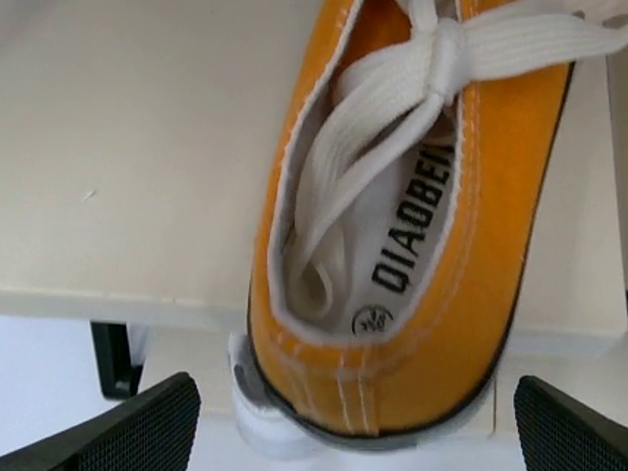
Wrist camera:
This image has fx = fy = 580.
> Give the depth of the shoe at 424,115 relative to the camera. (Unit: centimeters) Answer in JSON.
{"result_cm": 11.4}
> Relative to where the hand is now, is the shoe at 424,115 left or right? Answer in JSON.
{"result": "right"}
